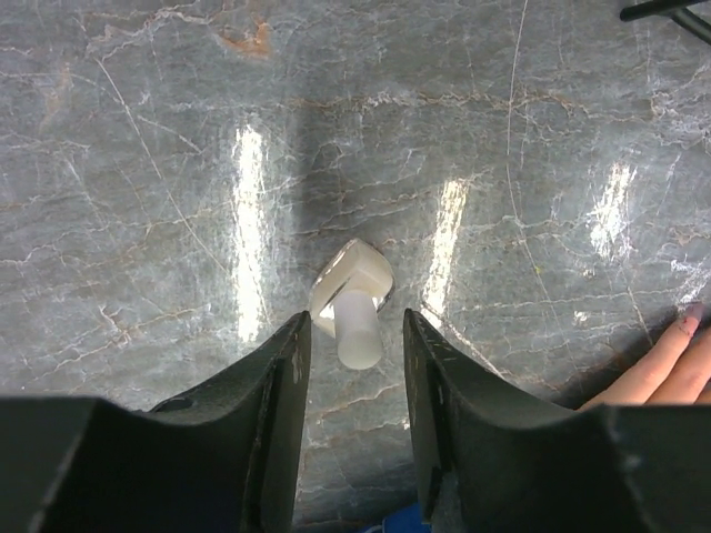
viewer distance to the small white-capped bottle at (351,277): 0.17m
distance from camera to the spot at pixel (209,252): 0.19m
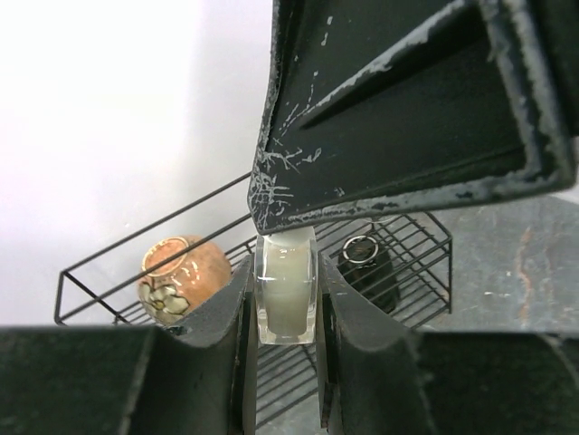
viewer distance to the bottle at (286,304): 0.11m
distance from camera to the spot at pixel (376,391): 0.05m
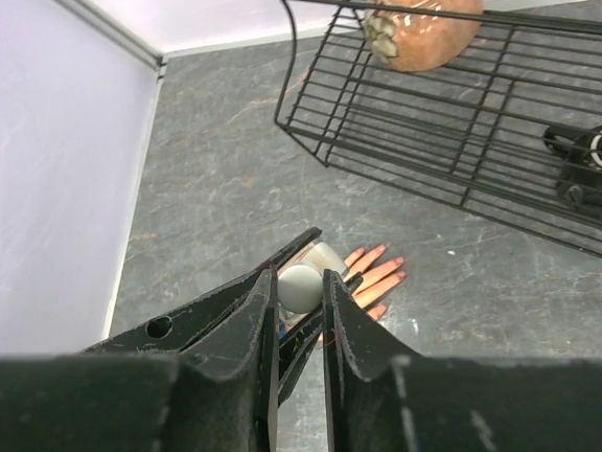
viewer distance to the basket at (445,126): 0.57m
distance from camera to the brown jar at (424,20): 0.41m
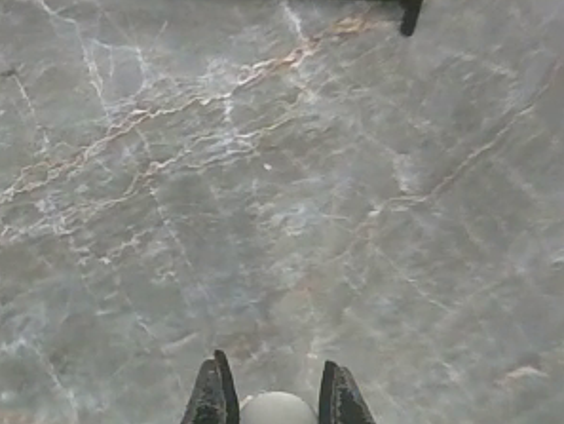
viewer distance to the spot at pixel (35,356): 0.23m
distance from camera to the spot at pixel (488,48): 0.26m
